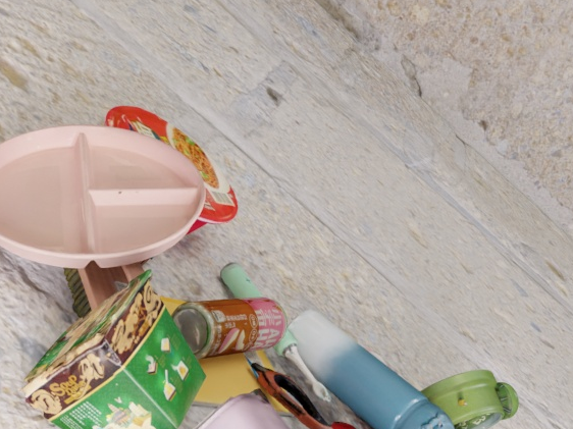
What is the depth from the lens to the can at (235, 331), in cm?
96.7
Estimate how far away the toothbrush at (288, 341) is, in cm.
105.3
